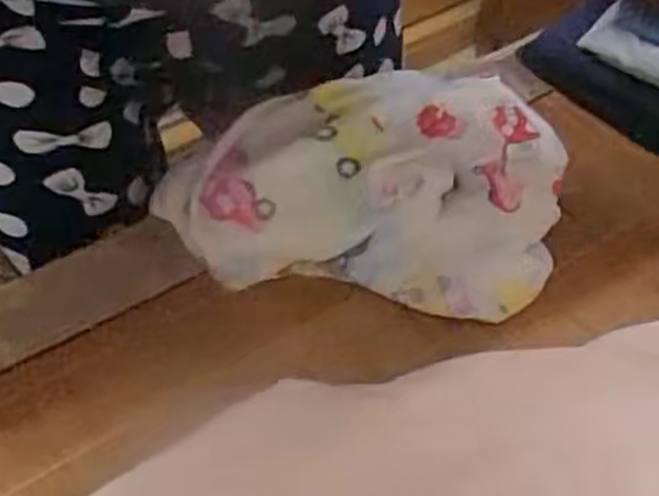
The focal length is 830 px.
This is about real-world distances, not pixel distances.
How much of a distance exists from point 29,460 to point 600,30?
532mm

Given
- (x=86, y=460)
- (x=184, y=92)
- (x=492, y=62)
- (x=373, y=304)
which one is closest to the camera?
(x=86, y=460)

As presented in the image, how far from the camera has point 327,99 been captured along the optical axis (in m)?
0.565

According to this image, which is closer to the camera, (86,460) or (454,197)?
(86,460)

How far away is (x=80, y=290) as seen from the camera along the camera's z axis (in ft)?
1.878

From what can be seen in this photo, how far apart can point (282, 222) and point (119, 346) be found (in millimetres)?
134

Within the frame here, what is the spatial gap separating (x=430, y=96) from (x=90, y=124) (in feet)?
0.777

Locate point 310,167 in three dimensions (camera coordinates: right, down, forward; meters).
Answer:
(-0.013, -0.054, 0.554)

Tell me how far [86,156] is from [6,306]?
11.7 cm

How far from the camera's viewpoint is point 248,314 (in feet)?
1.813

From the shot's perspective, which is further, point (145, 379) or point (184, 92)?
point (184, 92)

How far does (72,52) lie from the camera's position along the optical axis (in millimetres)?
537

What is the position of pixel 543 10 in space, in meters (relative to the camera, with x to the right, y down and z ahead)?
(0.183, -0.202, 0.708)

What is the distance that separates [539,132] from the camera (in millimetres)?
598

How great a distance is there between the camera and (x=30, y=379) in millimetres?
531

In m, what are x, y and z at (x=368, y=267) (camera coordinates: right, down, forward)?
(0.026, 0.013, 0.555)

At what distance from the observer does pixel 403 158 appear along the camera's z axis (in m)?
0.554

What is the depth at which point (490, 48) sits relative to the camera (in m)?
0.746

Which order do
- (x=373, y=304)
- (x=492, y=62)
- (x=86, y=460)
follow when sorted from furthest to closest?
1. (x=492, y=62)
2. (x=373, y=304)
3. (x=86, y=460)

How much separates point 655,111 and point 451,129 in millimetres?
207

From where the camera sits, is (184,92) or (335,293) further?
(184,92)

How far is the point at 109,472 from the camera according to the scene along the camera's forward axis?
497 mm

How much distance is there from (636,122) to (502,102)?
151 millimetres
